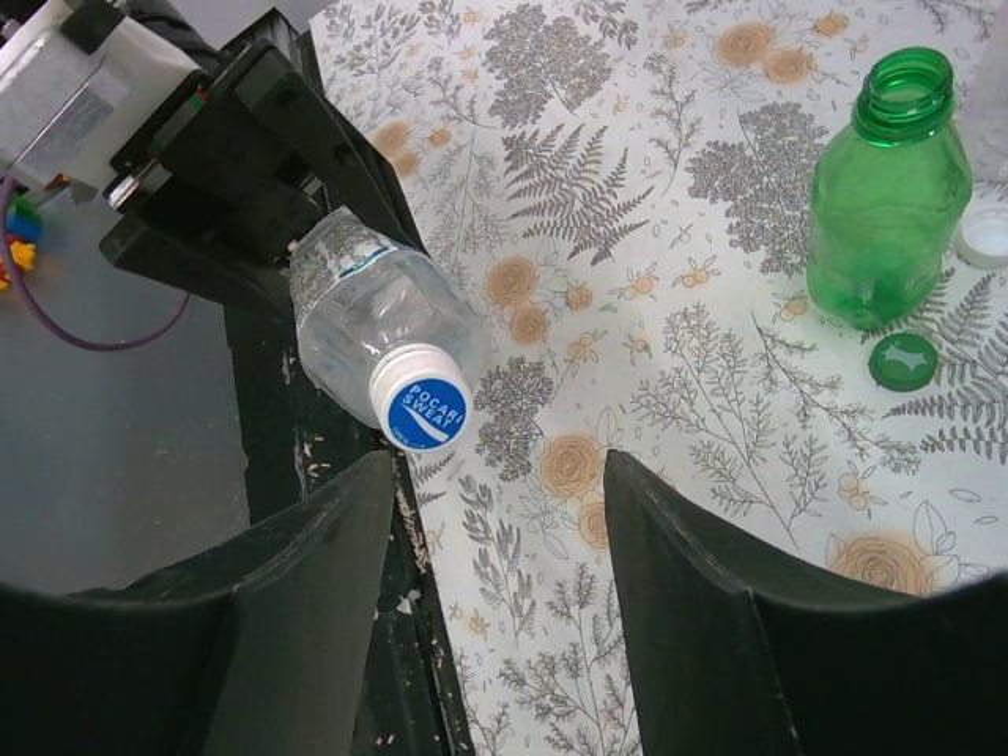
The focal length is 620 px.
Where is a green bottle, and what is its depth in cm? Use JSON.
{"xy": [890, 189], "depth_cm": 23.9}
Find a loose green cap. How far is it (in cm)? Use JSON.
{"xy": [904, 361], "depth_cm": 31.6}
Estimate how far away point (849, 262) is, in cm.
27.9
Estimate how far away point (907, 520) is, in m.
0.30
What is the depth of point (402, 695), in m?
0.38
